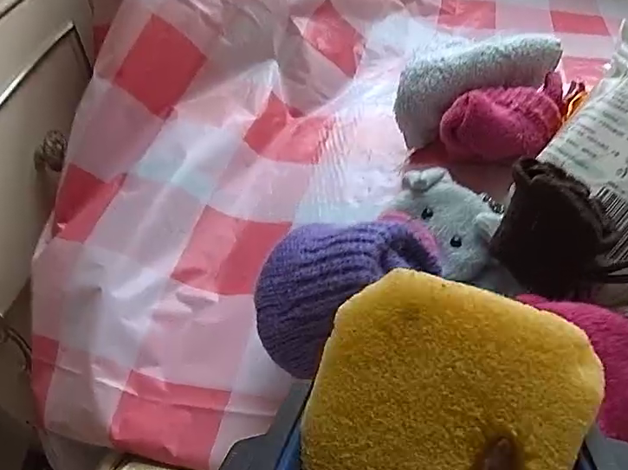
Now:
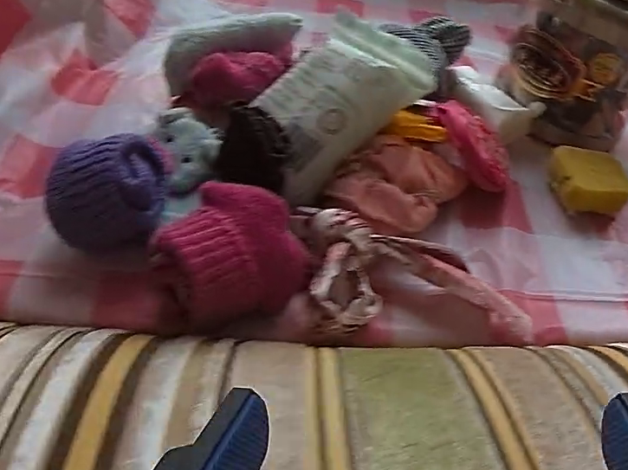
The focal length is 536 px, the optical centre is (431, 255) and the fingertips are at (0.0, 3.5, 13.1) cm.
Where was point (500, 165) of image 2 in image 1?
out of view
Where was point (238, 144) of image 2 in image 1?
[548, 229]
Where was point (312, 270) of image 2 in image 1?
out of view
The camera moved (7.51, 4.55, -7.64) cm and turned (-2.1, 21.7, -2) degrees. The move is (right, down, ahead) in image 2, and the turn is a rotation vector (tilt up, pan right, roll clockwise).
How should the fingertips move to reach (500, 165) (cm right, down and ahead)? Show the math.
Match in image 1: out of view, so can't triangulate
Estimated depth ≈ 37.5 cm
Right of the camera = (x - centre x) · depth / focal length = (500 - 431) · 37.5 / 536 = 4.8 cm
Down from the camera = (y - centre y) · depth / focal length = (165 - 255) · 37.5 / 536 = -6.3 cm
Offset = (right, down, depth) - fingertips = (4.8, -6.3, 37.5) - (0.0, 3.5, 13.1) = (4.8, -9.8, 24.4) cm
Between the fingers? no
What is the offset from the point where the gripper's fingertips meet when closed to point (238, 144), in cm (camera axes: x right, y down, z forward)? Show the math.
Match in image 1: (548, 229)
Lens distortion: too large to triangulate
Estimated depth ≈ 28.6 cm
Right of the camera ≈ -11.0 cm
Down from the camera ≈ -6.3 cm
Offset = (right, down, depth) - fingertips = (-11.0, -6.3, 28.6) - (0.0, 3.5, 13.1) = (-11.0, -9.8, 15.5) cm
Between the fingers? no
